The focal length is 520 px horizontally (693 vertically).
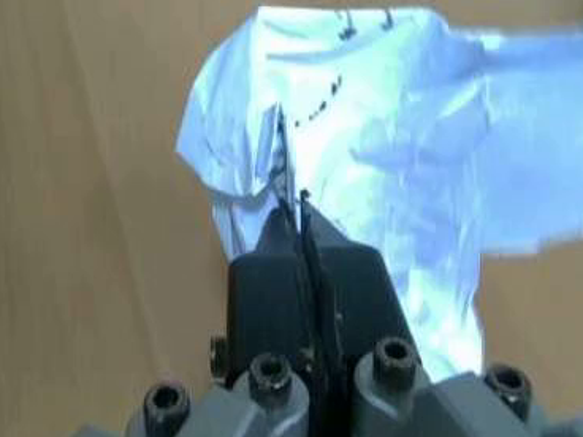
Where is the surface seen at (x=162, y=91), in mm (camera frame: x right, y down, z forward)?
(-104, -76, 398)

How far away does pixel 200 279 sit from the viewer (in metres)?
0.320

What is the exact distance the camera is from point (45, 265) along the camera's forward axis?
1.098 ft

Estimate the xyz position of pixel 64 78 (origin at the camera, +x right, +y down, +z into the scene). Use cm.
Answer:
(-19.4, -9.0, 41.6)

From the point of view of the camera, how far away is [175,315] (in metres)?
0.310

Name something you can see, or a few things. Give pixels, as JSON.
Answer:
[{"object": "paper", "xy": [434, 181]}]

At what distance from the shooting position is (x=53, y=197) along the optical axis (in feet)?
1.183

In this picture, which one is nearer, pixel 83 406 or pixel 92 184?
pixel 83 406

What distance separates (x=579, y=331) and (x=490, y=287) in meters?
0.047

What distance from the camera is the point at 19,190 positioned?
0.366 meters

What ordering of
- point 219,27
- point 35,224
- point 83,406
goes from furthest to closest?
point 219,27
point 35,224
point 83,406

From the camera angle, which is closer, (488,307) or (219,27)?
(488,307)

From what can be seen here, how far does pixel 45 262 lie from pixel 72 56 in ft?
0.526

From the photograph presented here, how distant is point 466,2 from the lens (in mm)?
408

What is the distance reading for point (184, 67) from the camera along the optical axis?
40.7 cm

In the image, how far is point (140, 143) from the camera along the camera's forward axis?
37.5 cm

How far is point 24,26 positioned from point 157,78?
15.8 cm
